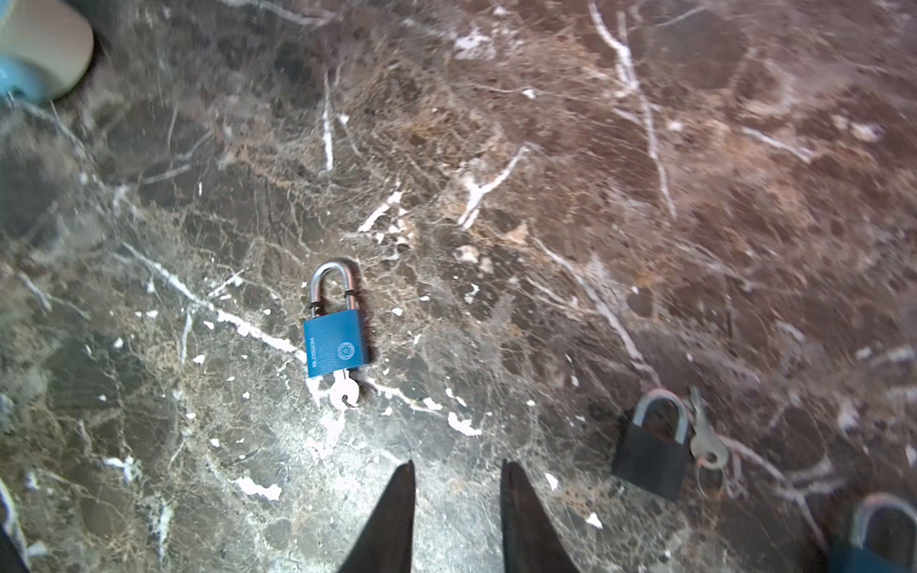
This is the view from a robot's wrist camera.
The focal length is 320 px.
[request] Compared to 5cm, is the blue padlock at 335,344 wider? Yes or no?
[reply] No.
